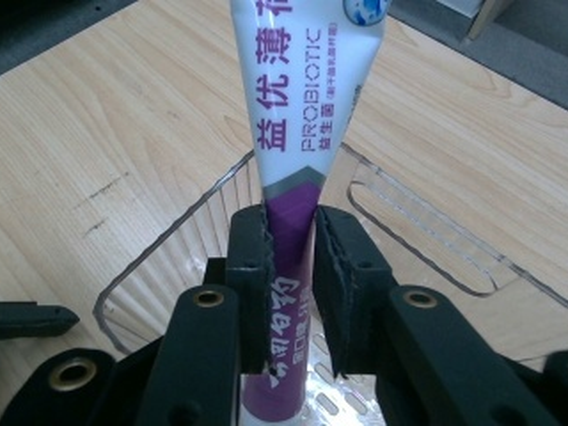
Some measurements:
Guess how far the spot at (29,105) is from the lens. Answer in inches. 10.9 inches
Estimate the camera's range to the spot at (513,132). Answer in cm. 28.8 centimetres
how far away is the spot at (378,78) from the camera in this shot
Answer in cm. 30.7 centimetres
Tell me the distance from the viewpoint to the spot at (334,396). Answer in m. 0.194 metres
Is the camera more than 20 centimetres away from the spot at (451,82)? Yes
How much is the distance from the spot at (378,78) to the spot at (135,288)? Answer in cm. 26.0 centimetres
